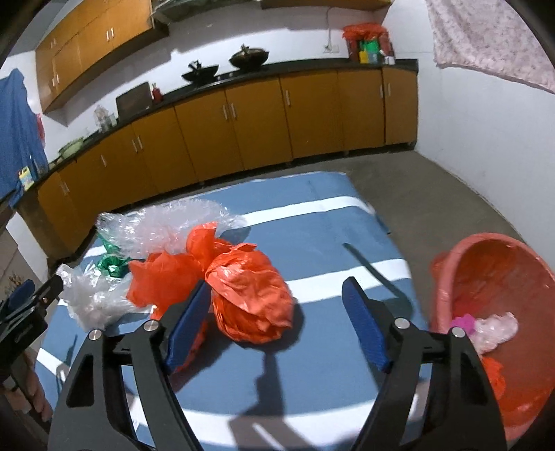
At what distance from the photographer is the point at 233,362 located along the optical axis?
0.15 m

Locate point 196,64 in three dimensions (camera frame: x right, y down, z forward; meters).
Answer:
(-0.619, -1.218, 1.190)

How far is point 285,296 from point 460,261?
200mm

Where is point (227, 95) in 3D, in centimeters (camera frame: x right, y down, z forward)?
(-33.6, -87.0, 121.4)

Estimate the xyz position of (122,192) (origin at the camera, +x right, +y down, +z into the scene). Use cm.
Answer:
(-136.2, -28.8, 150.0)

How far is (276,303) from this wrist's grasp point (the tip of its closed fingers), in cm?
2.6

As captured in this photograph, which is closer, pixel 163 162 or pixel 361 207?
pixel 361 207

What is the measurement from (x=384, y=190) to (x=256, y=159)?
3.019 feet

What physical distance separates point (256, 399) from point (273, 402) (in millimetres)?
13

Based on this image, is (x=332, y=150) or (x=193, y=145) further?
(x=332, y=150)

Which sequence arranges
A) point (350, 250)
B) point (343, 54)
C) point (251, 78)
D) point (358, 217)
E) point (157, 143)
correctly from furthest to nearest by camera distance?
point (343, 54), point (157, 143), point (251, 78), point (358, 217), point (350, 250)

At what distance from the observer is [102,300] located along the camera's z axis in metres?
0.18

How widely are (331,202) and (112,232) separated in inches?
10.78

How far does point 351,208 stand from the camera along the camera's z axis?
0.28m

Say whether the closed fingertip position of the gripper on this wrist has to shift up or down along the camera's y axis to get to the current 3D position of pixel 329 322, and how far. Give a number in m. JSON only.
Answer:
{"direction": "down", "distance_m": 0.046}

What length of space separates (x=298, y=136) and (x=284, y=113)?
0.20 m

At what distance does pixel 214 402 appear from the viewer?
12.1 centimetres

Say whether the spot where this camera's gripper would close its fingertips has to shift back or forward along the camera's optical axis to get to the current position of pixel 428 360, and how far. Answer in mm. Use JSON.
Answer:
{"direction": "back", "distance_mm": 78}

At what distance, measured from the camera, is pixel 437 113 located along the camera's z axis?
112.1 cm

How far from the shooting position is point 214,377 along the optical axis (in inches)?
5.52

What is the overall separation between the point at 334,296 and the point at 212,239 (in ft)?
0.39

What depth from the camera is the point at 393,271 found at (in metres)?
0.19

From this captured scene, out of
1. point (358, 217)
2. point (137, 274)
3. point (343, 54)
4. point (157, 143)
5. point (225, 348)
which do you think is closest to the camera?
point (137, 274)

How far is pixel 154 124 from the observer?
123.4cm

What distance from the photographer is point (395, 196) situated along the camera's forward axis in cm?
110.8

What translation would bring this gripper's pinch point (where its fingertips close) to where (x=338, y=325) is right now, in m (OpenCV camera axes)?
(0.050, 0.048, 0.032)

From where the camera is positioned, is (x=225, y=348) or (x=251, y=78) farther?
(x=251, y=78)
